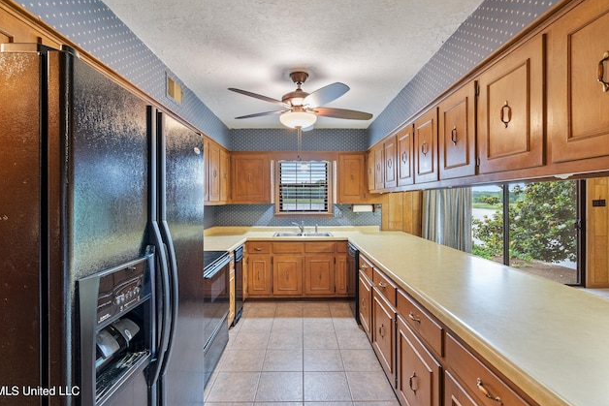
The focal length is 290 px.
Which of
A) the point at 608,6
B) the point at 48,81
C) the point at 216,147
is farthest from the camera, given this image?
the point at 216,147

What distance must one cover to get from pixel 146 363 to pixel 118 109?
894 mm

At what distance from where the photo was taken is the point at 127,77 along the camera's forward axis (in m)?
1.91

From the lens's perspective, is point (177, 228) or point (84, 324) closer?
point (84, 324)

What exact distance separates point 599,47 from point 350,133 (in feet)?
12.2

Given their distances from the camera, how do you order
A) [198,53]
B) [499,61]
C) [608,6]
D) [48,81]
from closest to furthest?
[48,81] < [608,6] < [499,61] < [198,53]

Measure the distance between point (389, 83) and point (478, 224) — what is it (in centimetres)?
295

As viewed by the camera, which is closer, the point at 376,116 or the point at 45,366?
the point at 45,366

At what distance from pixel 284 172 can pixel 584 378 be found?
4.21 meters

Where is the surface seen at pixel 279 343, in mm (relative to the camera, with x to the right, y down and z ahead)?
(-245, 1399, 2904)

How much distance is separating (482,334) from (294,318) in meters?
2.75

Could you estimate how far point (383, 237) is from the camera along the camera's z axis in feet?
12.6

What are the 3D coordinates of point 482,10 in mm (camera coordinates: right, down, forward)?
(1025, -1111, 1680)

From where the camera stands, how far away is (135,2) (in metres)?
1.66

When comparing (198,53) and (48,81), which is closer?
(48,81)

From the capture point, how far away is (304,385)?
224 centimetres

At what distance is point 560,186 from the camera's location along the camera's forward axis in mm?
3920

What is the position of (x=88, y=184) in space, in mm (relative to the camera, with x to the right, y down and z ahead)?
(-590, -50, 799)

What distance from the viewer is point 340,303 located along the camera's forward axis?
4012 millimetres

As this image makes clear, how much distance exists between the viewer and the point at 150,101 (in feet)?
7.18

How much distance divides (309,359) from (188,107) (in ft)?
8.90

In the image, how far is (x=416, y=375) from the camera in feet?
5.31

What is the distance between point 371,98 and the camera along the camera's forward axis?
329 cm
